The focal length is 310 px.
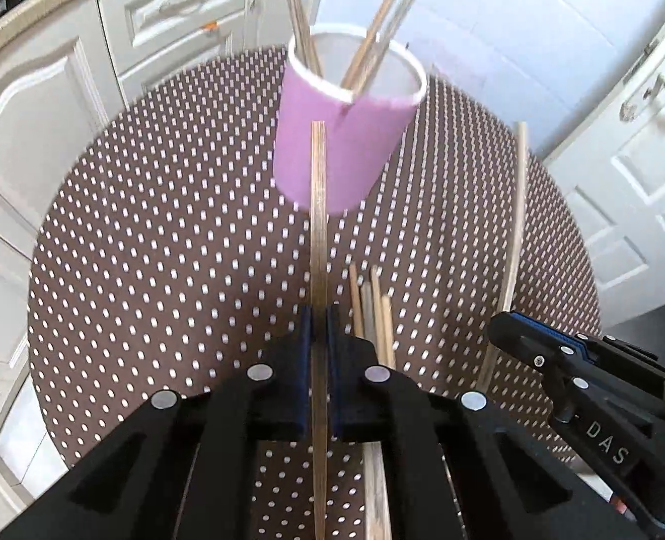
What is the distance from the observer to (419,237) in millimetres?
235

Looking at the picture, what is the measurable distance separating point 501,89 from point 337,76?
0.93 m

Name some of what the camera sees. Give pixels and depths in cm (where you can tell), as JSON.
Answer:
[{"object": "pink cup", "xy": [342, 142], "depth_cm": 15.1}, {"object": "white door", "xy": [643, 136]}, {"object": "wooden chopstick", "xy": [318, 208], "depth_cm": 12.1}]

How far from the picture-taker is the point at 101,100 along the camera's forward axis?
16.34 inches

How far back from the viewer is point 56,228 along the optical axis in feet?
0.55

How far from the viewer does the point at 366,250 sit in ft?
0.73

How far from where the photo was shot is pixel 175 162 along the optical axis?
209mm

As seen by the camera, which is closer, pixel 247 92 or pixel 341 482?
pixel 341 482

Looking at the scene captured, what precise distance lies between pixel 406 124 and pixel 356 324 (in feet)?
0.41

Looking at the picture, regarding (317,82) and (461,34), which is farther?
(461,34)

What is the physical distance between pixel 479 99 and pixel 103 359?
1128 millimetres

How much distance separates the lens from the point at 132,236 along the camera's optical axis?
0.18 m

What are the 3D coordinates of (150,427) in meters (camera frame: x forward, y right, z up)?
(0.055, -0.040, -0.037)

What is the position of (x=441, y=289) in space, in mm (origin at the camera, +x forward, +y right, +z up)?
(224, 82, -15)

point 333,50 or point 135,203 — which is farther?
point 135,203

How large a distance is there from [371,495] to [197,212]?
0.730 ft

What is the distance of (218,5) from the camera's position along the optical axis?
487mm

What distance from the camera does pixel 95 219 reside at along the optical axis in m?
0.18
